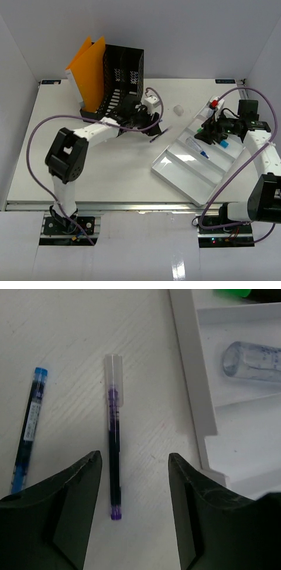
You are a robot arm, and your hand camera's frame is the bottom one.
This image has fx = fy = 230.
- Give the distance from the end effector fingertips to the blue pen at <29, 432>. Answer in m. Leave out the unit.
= 0.088
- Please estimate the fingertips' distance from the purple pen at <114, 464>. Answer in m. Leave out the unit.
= 0.052
